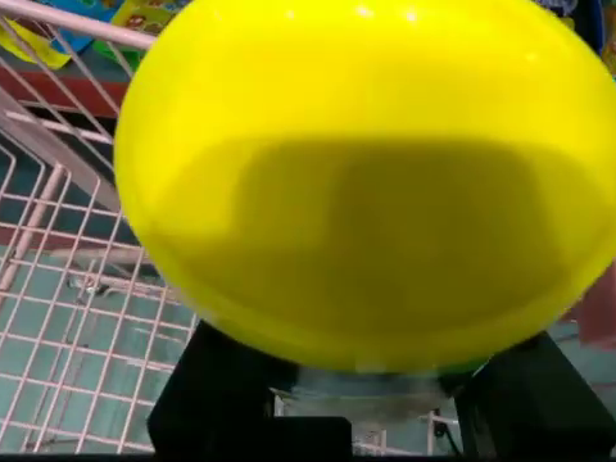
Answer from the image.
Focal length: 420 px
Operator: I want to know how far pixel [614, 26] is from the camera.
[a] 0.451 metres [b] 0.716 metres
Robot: a
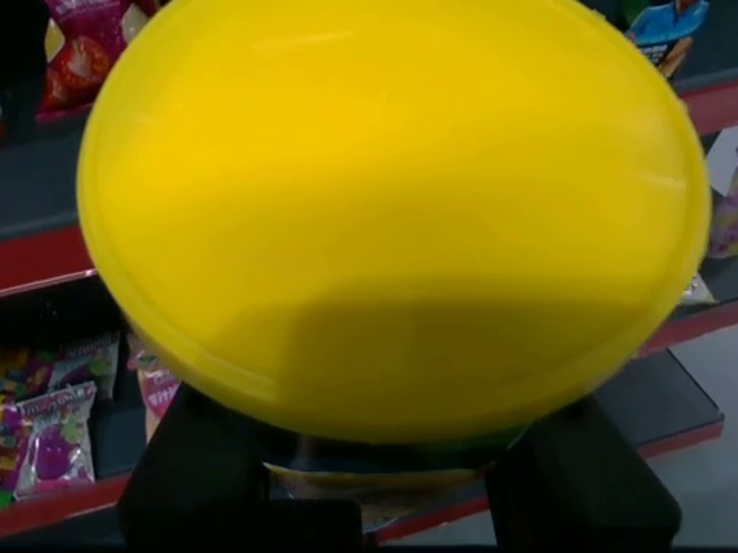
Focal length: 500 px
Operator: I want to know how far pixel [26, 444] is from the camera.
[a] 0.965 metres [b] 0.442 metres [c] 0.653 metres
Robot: c
